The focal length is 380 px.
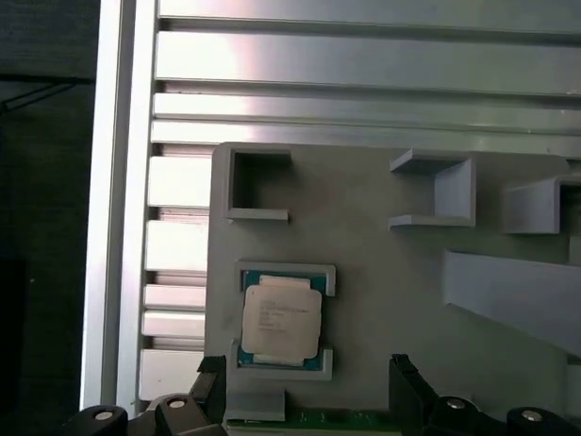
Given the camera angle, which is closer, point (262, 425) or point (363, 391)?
point (262, 425)

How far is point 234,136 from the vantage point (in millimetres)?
234

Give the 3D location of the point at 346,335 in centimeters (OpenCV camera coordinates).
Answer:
(3.3, 6.9, 22.1)

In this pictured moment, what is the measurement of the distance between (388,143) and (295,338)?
130mm

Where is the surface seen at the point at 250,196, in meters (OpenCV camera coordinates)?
(-0.024, -0.013, 0.224)

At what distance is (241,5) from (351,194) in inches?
5.47

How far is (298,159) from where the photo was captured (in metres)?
0.23

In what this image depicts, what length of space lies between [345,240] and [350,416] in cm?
10.0

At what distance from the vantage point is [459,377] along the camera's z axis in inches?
8.73

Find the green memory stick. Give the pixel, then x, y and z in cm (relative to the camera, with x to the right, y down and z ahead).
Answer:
[334,419], at (2.5, 11.3, 20.8)

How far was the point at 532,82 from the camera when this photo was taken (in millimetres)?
236

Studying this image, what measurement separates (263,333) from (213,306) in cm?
3.6

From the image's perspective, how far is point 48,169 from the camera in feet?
3.54

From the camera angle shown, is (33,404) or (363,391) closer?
(363,391)

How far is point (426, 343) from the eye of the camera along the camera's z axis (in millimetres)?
222

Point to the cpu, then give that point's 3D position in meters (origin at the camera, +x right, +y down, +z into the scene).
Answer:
(282,320), at (-0.004, 0.056, 0.206)

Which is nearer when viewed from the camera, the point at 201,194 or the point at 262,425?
the point at 262,425

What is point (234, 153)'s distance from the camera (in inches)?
7.39

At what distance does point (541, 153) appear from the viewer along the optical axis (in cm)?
23.4
